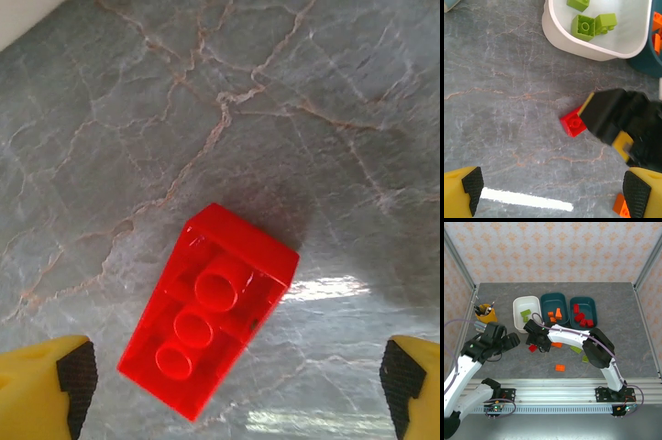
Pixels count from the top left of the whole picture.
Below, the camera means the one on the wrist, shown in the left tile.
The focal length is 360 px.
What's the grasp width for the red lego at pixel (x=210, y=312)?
3.1 cm
